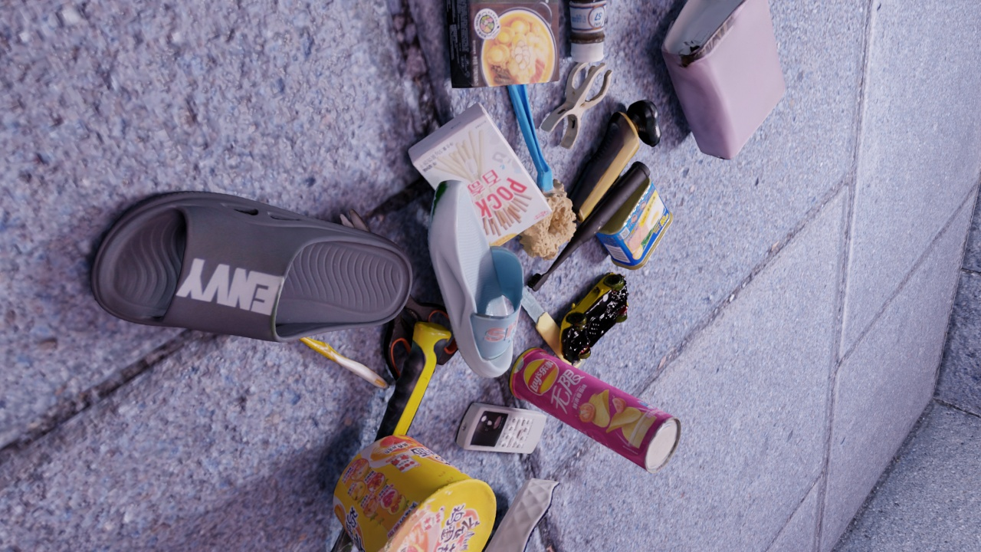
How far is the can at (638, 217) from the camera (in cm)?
92.5
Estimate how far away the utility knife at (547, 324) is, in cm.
91.5
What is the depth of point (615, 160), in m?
0.831
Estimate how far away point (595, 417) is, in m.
0.812
